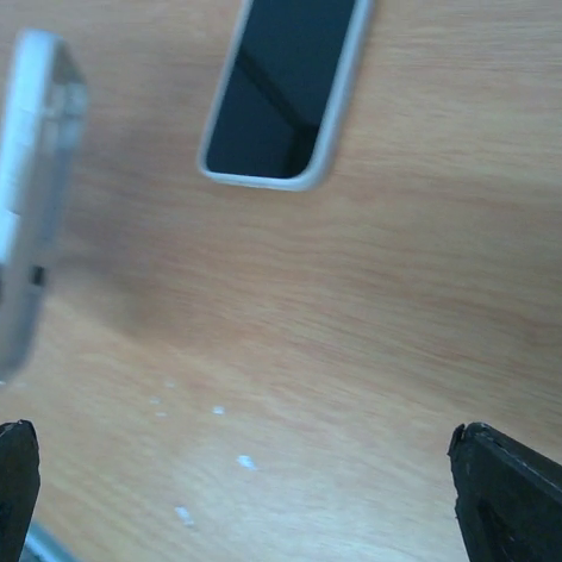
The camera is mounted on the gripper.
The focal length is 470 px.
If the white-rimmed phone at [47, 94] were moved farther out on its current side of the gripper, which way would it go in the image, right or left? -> left
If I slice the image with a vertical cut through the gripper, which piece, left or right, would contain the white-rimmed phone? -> left
